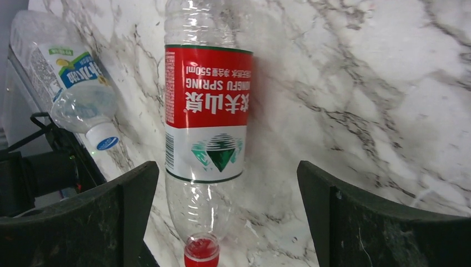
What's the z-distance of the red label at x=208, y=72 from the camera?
15.0 centimeters
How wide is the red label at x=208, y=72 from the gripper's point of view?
5.7 centimeters
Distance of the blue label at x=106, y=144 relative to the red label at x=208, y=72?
18.5 centimeters
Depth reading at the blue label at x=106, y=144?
27.2 centimeters
